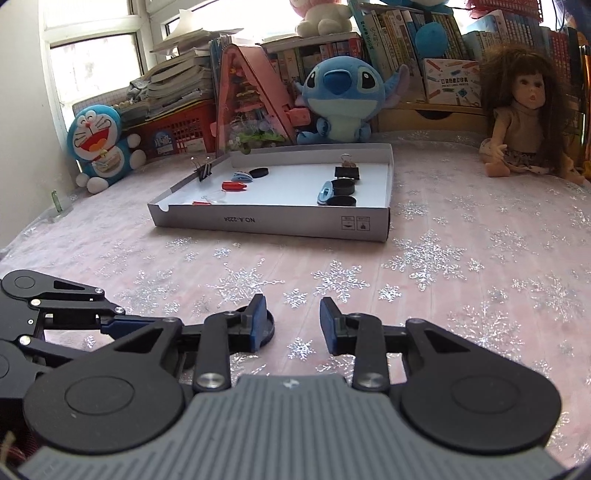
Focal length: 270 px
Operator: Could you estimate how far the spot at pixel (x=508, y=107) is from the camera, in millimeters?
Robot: 320 mm.
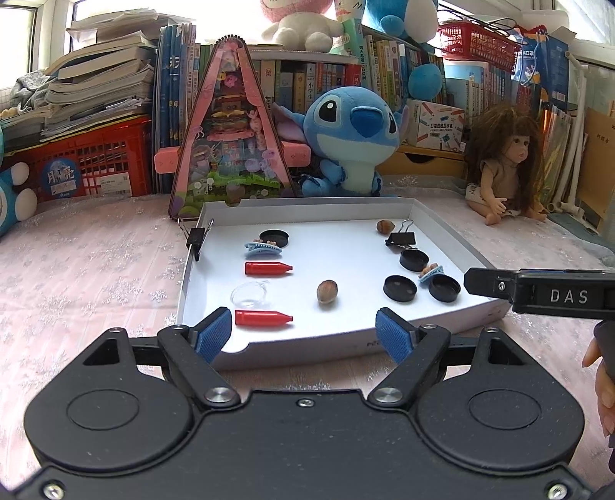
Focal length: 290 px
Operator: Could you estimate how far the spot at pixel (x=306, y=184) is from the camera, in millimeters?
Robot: 386 mm.
